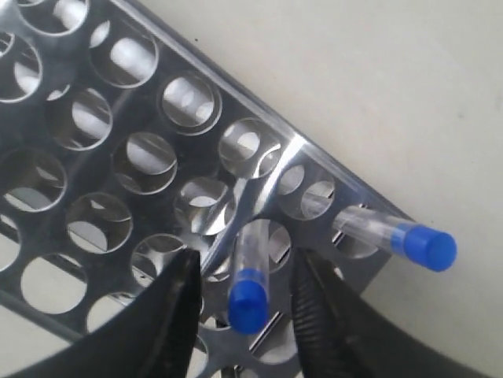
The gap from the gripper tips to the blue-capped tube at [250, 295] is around 12 mm.
